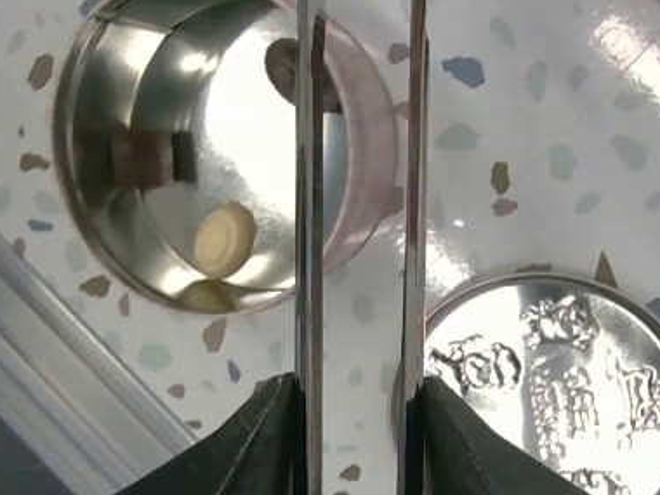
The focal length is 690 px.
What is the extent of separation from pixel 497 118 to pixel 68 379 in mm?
275

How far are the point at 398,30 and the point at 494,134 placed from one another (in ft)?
0.201

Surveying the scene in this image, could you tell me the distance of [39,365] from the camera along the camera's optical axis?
1.302 ft

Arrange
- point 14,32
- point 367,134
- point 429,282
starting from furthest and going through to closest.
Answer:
1. point 14,32
2. point 429,282
3. point 367,134

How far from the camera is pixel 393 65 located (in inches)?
12.06

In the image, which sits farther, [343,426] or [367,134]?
[343,426]

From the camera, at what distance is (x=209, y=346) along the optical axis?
0.360 meters

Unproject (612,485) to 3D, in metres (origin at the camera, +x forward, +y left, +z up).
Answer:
(0.296, -0.129, -0.108)

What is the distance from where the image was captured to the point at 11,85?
37.6 centimetres

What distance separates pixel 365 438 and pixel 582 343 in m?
0.116

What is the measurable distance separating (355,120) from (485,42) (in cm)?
7.7

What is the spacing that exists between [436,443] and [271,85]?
0.244 meters

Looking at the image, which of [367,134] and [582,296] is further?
[582,296]

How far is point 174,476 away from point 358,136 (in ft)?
0.613

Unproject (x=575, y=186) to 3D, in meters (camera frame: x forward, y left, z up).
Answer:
(0.287, -0.104, 0.026)

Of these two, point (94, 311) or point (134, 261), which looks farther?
point (94, 311)

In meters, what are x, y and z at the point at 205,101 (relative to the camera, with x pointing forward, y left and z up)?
(0.336, 0.059, 0.069)

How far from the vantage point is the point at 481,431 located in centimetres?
10.5

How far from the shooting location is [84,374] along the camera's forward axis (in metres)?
0.388

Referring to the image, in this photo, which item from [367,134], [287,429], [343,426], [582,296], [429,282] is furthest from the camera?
[343,426]

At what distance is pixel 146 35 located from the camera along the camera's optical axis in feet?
1.045

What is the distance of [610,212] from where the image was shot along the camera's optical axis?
0.284 metres

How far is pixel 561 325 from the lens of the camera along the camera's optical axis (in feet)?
0.972
